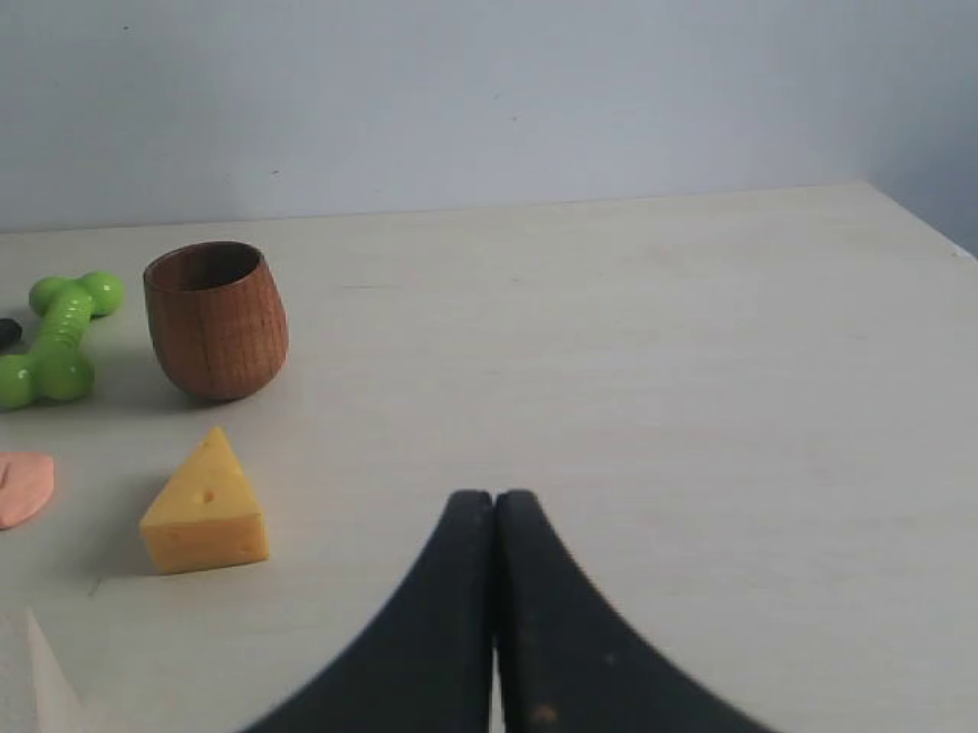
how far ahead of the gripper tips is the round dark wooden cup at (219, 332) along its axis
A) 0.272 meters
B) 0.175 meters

A

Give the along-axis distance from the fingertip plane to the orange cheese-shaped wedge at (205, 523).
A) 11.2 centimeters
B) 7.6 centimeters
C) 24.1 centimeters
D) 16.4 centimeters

D

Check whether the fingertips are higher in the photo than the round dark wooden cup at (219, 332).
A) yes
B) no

B

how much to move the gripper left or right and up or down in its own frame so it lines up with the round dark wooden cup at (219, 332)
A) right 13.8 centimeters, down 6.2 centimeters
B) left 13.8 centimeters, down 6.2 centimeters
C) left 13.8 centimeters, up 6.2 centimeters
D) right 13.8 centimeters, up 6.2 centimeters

B

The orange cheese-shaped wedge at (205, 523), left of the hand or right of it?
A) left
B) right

A

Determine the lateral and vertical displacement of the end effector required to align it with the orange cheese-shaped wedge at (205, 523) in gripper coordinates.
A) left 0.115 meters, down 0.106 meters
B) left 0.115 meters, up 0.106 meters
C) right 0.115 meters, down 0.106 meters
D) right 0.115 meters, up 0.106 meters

A

